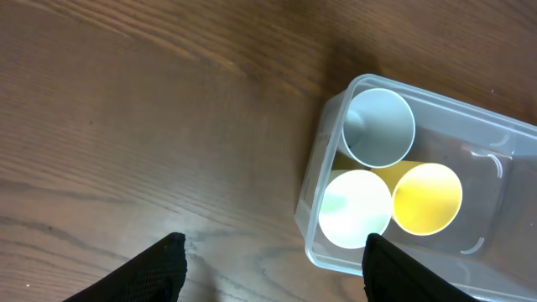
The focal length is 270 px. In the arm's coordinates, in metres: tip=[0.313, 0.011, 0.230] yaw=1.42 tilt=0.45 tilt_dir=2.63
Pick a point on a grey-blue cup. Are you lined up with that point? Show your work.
Grey-blue cup: at (379, 128)
Where the gripper would land: (238, 171)
Offset right in the image ≈ 0.163 m
Offset up in the image ≈ 0.053 m
Image right, in the arm's axes = (cos(yaw), sin(yaw)) = (cos(1.42), sin(1.42)) = (0.150, 0.989)
Image up, in the arm's axes = (-sin(yaw), cos(yaw)) = (-0.989, 0.150)
Move = offset right × image right + offset up × image up = 0.163 × (0.150, 0.989) + 0.053 × (-0.989, 0.150) = (-0.028, 0.169) m
Goal = tip + move = (0.313, 0.011) + (-0.028, 0.169) = (0.285, 0.180) m
Distance to move = √((-0.028)² + 0.169²) = 0.171 m
Lined up (within 0.02 m)? 0.171 ≥ 0.02, so no
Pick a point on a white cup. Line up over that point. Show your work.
White cup: at (357, 208)
Where the gripper would land: (238, 171)
Offset right in the image ≈ 0.113 m
Offset up in the image ≈ -0.028 m
Image right, in the arm's axes = (cos(yaw), sin(yaw)) = (cos(1.42), sin(1.42)) = (0.150, 0.989)
Image up, in the arm's axes = (-sin(yaw), cos(yaw)) = (-0.989, 0.150)
Move = offset right × image right + offset up × image up = 0.113 × (0.150, 0.989) + (-0.028) × (-0.989, 0.150) = (0.045, 0.108) m
Goal = tip + move = (0.313, 0.011) + (0.045, 0.108) = (0.358, 0.119) m
Distance to move = √(0.045² + 0.108²) = 0.117 m
Already lined up (within 0.02 m)? 0.117 ≥ 0.02, so no
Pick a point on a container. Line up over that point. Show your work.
Container: at (495, 159)
Where the gripper would land: (238, 171)
Offset right in the image ≈ 0.365 m
Offset up in the image ≈ 0.013 m
Image right, in the arm's axes = (cos(yaw), sin(yaw)) = (cos(1.42), sin(1.42)) = (0.150, 0.989)
Image up, in the arm's axes = (-sin(yaw), cos(yaw)) = (-0.989, 0.150)
Move = offset right × image right + offset up × image up = 0.365 × (0.150, 0.989) + 0.013 × (-0.989, 0.150) = (0.042, 0.363) m
Goal = tip + move = (0.313, 0.011) + (0.042, 0.363) = (0.355, 0.374) m
Distance to move = √(0.042² + 0.363²) = 0.365 m
Already lined up (within 0.02 m)? 0.365 ≥ 0.02, so no
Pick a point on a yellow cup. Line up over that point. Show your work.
Yellow cup: at (428, 199)
Where the gripper would land: (238, 171)
Offset right in the image ≈ 0.197 m
Offset up in the image ≈ -0.024 m
Image right, in the arm's axes = (cos(yaw), sin(yaw)) = (cos(1.42), sin(1.42)) = (0.150, 0.989)
Image up, in the arm's axes = (-sin(yaw), cos(yaw)) = (-0.989, 0.150)
Move = offset right × image right + offset up × image up = 0.197 × (0.150, 0.989) + (-0.024) × (-0.989, 0.150) = (0.053, 0.191) m
Goal = tip + move = (0.313, 0.011) + (0.053, 0.191) = (0.366, 0.202) m
Distance to move = √(0.053² + 0.191²) = 0.198 m
Already lined up (within 0.02 m)? 0.198 ≥ 0.02, so no
